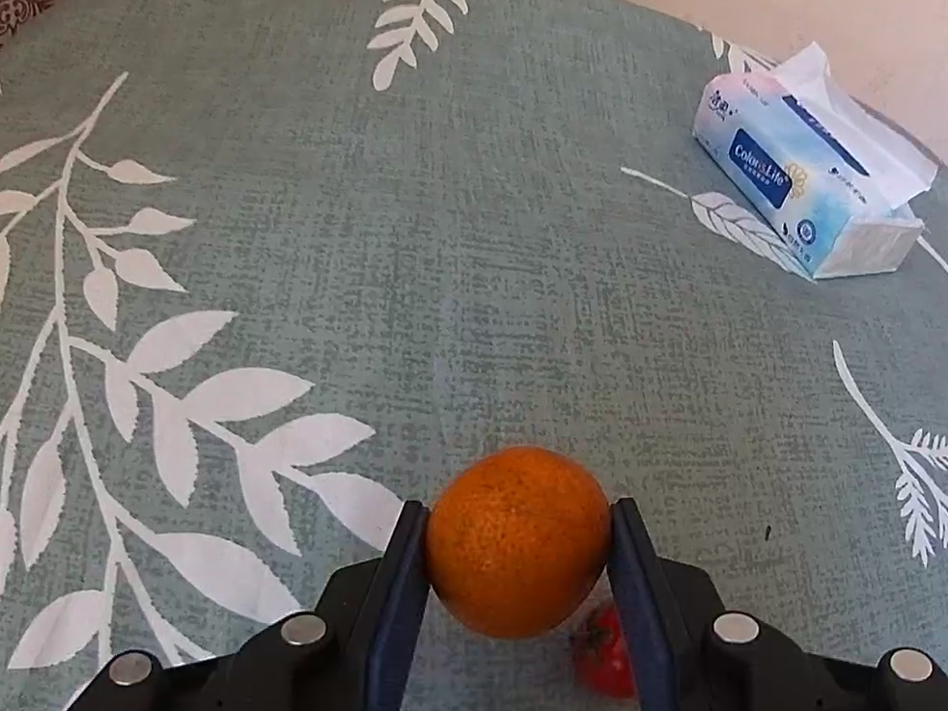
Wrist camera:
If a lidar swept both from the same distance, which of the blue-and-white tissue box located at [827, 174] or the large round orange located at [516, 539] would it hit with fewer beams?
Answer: the large round orange
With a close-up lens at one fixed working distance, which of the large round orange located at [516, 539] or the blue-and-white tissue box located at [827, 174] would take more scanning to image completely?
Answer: the blue-and-white tissue box
